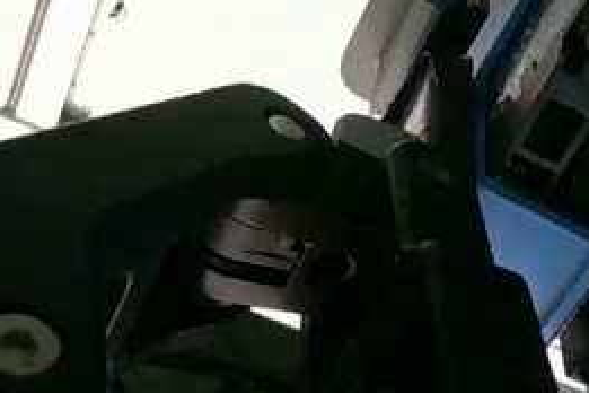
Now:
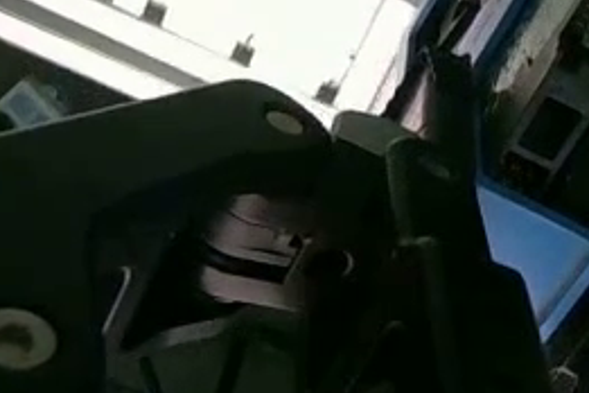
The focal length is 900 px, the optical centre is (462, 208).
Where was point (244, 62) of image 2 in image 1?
hidden
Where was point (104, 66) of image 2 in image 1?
hidden
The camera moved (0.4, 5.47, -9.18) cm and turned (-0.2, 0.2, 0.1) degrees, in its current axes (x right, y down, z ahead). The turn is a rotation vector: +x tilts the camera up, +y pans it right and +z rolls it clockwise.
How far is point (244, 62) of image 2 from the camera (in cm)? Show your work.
Match in image 1: hidden, so can't triangulate
Depth by eye ≈ 38.8 cm
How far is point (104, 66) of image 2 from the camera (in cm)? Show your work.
Match in image 1: hidden, so can't triangulate
Depth by eye ≈ 38.3 cm
